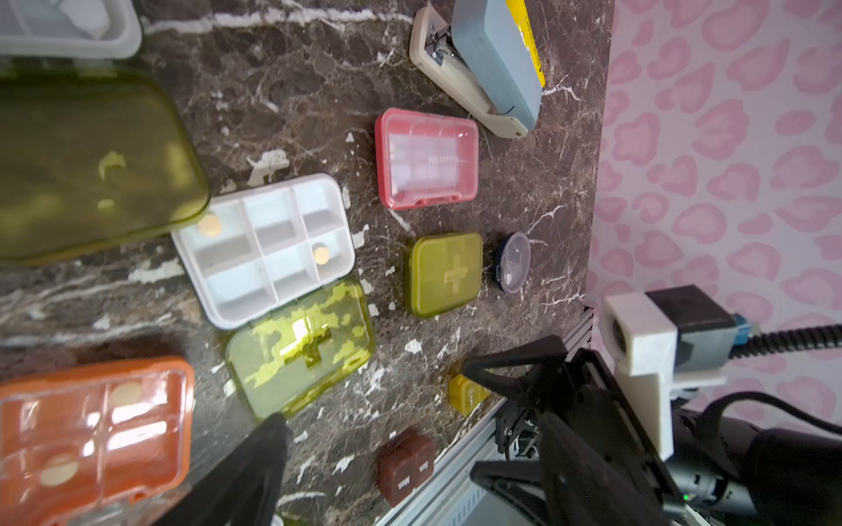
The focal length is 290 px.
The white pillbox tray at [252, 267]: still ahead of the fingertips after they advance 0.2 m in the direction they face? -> no
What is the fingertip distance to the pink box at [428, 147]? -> approximately 0.196 m
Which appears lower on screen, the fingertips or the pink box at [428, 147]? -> the fingertips
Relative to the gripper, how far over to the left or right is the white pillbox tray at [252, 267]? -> left 0.094 m
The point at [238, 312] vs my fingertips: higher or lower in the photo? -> higher
